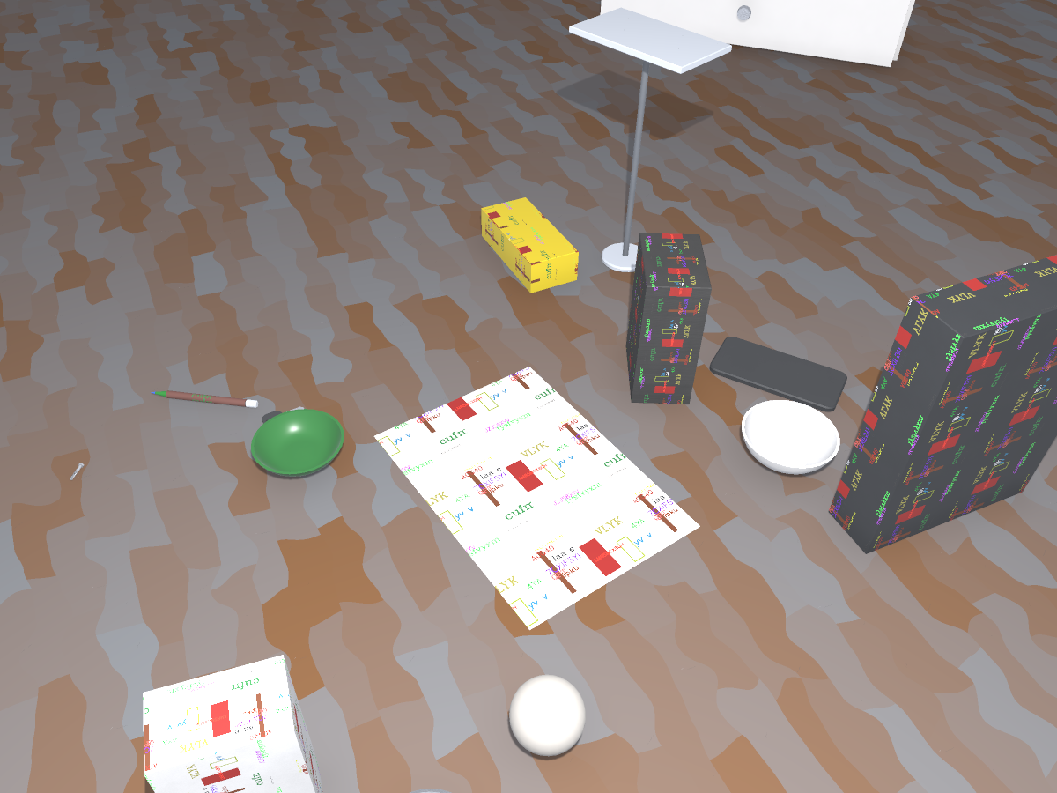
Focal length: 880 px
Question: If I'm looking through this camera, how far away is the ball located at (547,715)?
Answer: 66.8 cm.

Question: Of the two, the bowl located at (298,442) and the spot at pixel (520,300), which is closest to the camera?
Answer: The bowl located at (298,442).

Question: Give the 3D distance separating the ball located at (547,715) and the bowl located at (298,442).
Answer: 43.2 cm.

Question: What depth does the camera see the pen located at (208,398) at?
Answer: 99.3 cm.

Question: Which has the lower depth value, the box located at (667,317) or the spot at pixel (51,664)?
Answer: The spot at pixel (51,664).

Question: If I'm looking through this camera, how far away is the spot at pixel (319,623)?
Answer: 79.0 cm.

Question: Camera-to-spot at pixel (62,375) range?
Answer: 102.9 cm.

